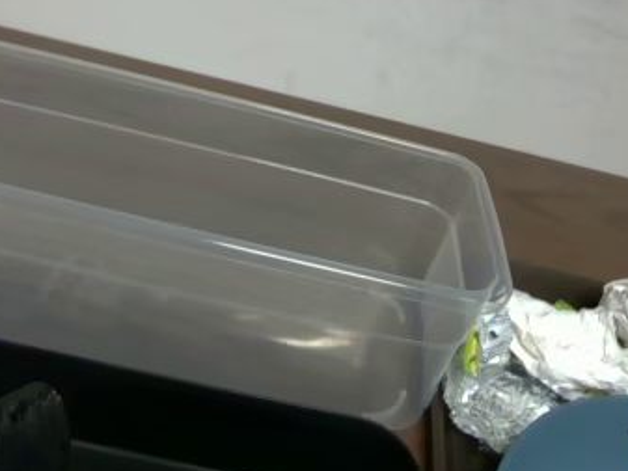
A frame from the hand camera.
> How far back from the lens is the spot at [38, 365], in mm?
246mm.
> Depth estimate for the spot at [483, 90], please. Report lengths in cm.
57.8cm.
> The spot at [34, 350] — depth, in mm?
244mm.
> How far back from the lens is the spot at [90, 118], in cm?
35.3cm.
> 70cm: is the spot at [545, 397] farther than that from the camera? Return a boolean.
False
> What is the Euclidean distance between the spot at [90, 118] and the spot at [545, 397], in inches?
11.6in.
